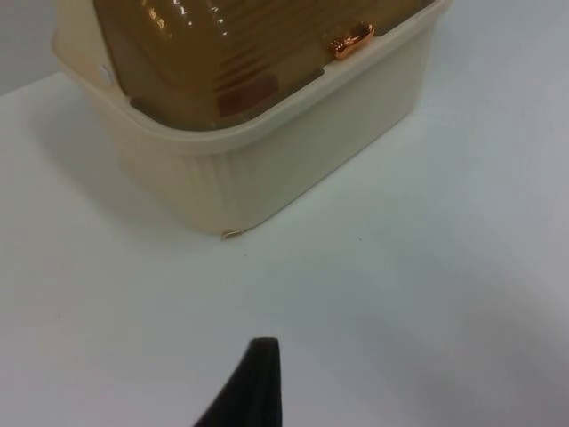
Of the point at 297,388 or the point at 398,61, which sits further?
the point at 398,61

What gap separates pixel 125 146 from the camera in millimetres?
526

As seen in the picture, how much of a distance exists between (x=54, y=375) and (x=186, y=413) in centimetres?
11.1

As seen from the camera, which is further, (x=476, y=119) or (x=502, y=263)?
(x=476, y=119)

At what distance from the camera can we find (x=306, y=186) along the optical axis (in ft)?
1.688

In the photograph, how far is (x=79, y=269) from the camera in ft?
1.594

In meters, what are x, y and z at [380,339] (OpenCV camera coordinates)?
(0.071, 0.089, 0.419)

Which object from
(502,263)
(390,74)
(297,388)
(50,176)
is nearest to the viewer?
(297,388)

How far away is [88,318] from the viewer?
1.483ft

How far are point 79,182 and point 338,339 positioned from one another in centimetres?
31.4

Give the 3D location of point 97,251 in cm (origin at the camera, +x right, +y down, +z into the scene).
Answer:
(-17.3, 2.6, 49.8)

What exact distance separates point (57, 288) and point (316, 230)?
231mm

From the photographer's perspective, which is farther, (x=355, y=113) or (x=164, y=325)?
(x=355, y=113)

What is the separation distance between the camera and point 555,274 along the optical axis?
1.457 feet

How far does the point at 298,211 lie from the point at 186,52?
0.607 ft

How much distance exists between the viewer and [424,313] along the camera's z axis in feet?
1.413

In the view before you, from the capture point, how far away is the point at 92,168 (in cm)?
57.0

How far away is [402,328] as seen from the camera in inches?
16.68

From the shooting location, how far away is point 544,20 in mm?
679

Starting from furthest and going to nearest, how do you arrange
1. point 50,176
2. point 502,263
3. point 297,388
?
1. point 50,176
2. point 502,263
3. point 297,388

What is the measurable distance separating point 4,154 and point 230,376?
373 millimetres

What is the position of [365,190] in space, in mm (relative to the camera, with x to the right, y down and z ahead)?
(74, -31, 519)

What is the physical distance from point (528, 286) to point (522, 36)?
363mm
